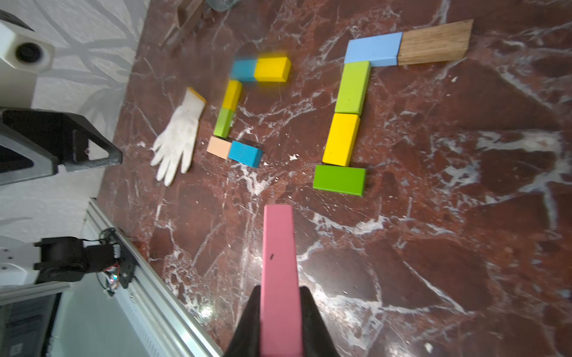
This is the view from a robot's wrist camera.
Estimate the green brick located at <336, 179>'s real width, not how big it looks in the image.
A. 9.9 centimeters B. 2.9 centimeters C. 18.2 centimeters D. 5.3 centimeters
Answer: B
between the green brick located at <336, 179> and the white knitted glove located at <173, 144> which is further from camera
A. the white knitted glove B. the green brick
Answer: A
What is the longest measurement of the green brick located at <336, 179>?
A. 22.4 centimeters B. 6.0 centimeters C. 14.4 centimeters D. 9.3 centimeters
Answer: B
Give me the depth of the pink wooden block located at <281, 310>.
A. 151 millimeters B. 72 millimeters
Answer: B
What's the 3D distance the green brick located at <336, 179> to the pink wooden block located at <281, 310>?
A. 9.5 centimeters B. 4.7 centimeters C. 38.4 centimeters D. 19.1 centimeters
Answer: D
